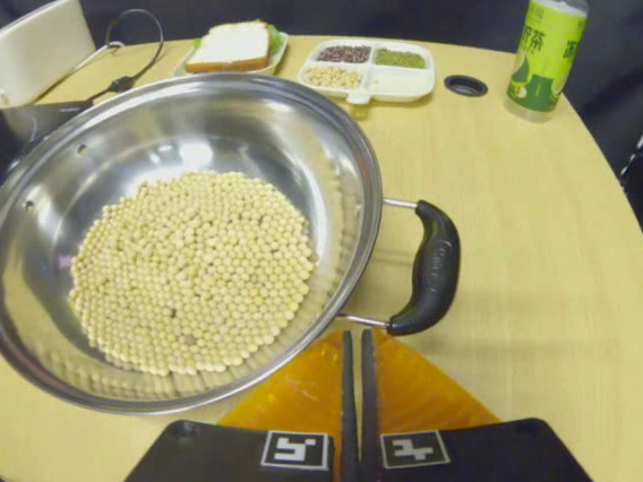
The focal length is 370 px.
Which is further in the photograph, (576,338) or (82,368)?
(576,338)

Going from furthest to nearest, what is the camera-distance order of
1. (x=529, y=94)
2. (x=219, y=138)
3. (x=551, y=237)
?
(x=529, y=94)
(x=219, y=138)
(x=551, y=237)

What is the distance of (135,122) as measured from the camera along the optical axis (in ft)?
0.882

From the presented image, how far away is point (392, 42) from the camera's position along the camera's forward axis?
43.6 cm

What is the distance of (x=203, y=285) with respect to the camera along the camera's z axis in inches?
8.89

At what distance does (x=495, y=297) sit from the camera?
22.3 cm

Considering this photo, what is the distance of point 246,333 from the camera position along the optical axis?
204 millimetres

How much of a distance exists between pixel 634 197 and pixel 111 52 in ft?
4.108

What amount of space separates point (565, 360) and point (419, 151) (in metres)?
0.237

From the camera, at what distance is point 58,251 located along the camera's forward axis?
233 mm

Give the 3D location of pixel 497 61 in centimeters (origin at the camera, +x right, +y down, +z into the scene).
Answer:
(25.9, -29.4, 43.1)

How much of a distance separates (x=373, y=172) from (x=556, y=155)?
24.3cm

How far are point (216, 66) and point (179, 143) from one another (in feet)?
0.625

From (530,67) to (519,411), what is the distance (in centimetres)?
35.4

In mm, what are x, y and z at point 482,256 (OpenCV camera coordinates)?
(115, 15, 244)

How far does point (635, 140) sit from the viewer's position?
1.981 feet

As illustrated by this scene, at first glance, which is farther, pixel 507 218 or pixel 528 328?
pixel 507 218

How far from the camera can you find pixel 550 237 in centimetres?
24.6

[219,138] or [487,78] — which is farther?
[487,78]

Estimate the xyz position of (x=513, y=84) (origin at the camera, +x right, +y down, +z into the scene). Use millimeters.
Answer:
(211, -190, 325)

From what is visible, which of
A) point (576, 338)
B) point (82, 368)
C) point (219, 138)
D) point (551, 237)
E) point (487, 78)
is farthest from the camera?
point (487, 78)

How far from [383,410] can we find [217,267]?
0.545ft

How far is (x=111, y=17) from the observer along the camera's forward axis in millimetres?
576
